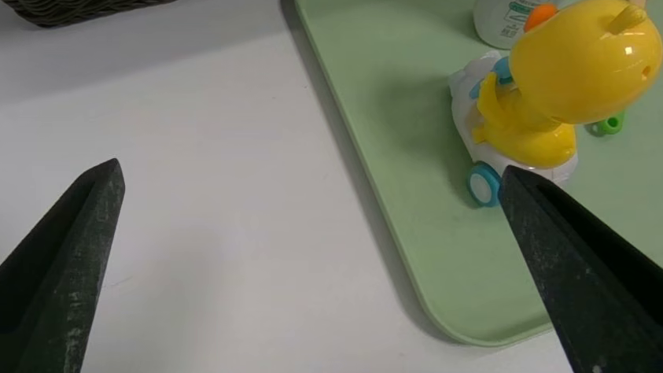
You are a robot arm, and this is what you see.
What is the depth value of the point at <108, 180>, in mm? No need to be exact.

Approximately 107 mm

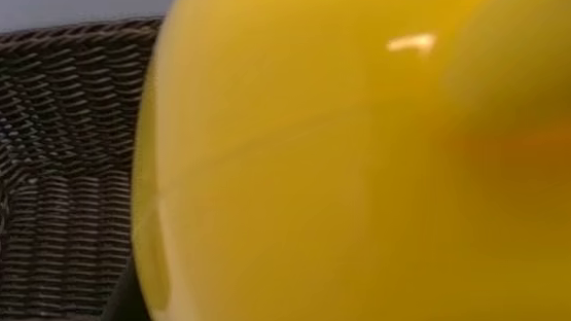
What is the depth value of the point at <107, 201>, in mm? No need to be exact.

Approximately 433 mm

